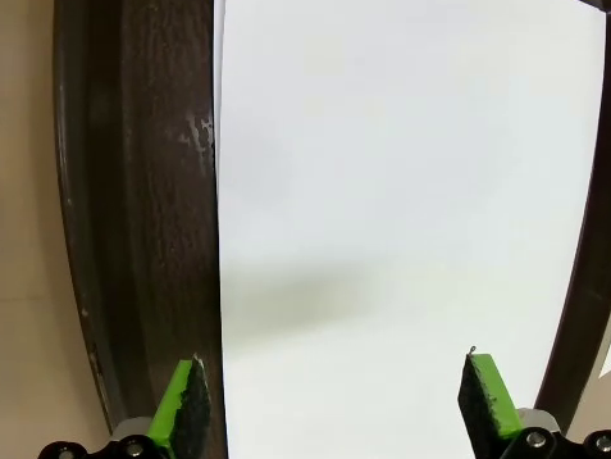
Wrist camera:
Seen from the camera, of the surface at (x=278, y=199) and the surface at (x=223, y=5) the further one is the surface at (x=278, y=199).
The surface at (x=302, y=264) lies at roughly 179 millimeters from the camera.
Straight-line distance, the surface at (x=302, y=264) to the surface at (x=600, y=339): 219 millimeters.
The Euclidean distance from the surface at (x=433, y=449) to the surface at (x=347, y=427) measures 78 millimeters.
